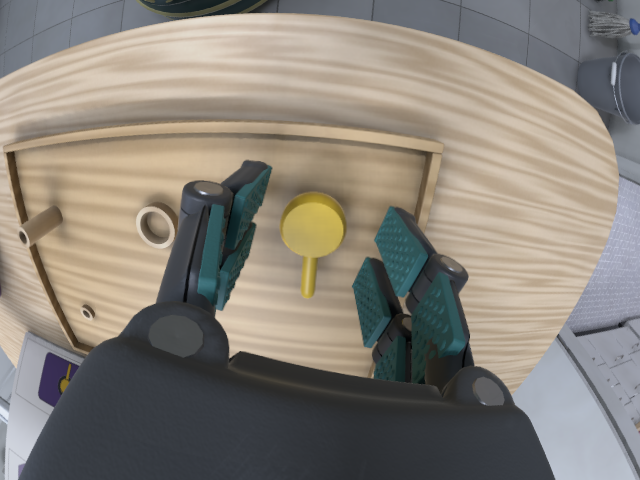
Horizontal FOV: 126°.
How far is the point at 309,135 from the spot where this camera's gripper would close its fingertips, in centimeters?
5.5

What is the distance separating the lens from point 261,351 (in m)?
0.223

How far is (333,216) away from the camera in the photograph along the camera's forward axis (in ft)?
0.459

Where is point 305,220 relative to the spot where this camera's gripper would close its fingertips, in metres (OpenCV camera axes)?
(-0.005, -0.013, 0.012)

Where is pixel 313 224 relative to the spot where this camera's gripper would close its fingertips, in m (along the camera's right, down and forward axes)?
(-0.001, -0.011, 0.013)

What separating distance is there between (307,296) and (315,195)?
6.0 centimetres

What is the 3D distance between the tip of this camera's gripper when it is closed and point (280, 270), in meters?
0.063

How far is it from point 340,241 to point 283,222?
3.0cm

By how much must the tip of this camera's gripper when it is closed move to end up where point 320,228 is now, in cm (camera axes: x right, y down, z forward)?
(0.2, -0.9, 1.4)

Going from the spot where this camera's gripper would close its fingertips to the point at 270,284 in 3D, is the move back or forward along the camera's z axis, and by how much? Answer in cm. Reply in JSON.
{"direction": "forward", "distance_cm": 6.2}

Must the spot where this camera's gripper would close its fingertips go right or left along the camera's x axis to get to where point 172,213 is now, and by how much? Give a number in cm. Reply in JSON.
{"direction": "left", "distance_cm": 9.0}

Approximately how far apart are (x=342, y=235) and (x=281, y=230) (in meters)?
0.031

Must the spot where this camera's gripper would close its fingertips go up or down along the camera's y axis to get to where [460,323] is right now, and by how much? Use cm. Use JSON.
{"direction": "down", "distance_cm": 1.8}

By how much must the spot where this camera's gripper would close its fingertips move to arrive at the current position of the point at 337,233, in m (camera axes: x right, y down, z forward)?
(0.011, -0.006, 0.015)

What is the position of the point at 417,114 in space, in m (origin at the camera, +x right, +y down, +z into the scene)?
(0.054, -0.070, 0.145)

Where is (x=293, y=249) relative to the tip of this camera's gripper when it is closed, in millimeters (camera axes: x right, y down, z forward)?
(-12, 2, 19)

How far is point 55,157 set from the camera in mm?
145

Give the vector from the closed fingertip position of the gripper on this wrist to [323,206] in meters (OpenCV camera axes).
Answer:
(0.004, -0.019, 0.008)

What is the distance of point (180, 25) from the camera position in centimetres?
11.9

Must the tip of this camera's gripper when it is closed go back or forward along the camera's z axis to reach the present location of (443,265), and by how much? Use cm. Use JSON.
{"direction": "back", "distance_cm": 3.8}
